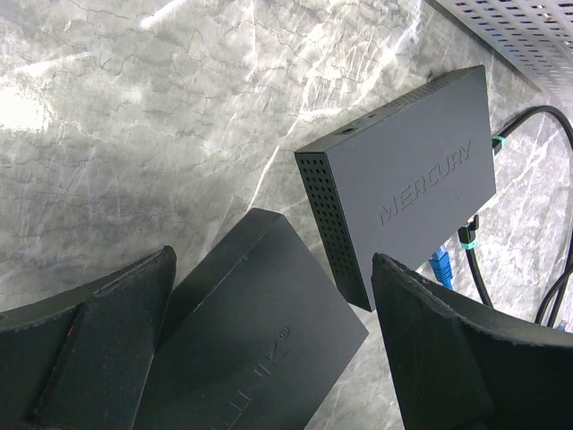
(1) Tell me how far the end effector's fingertips are from the blue plug at x=440, y=263. Tell me briefly.
Solution: Around 16.0 centimeters, I'd say.
